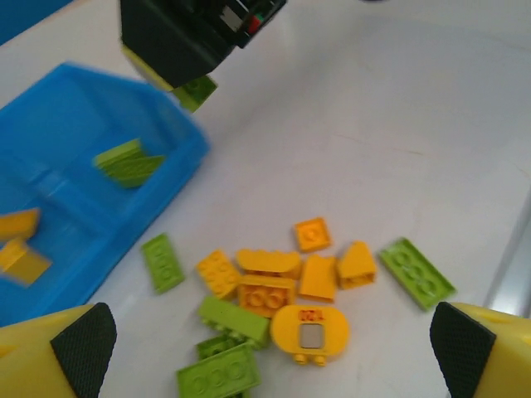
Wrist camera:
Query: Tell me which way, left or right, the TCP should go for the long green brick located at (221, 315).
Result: left
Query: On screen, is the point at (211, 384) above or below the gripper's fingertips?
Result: below
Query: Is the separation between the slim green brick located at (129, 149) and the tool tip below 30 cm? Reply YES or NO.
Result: NO
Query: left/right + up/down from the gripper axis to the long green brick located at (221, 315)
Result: 1.6 in left, 5.6 in down
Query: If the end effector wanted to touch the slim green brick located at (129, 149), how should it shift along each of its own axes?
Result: 7.3 in left, 2.3 in down, 13.8 in forward
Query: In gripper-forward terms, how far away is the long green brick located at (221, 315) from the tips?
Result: around 5.6 in
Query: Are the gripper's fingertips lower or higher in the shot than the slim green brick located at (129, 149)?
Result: lower
